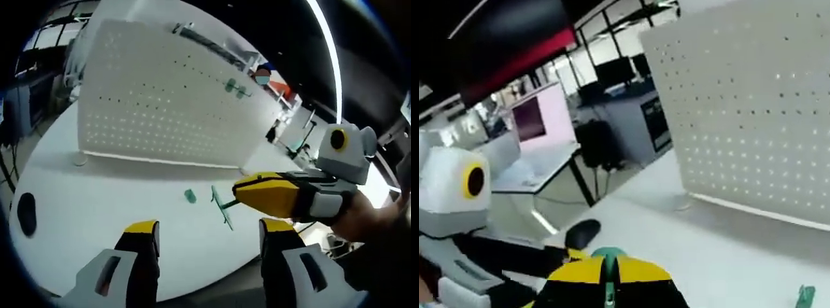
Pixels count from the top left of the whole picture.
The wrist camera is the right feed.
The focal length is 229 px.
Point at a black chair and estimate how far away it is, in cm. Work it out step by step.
Location: (596, 142)
Opposite edges: (590, 119), (608, 171)
Size in pixels = √((608 − 590)² + (171 − 119)²) = 55 px
True size ≈ 68.6 cm
Depth = focal length × true size / size in pixels = 229 × 68.6 / 55 = 285.6 cm
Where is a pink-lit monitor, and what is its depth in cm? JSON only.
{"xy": [543, 123], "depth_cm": 84.5}
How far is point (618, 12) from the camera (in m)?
3.932
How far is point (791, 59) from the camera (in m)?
0.208
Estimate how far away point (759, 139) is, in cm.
30.6
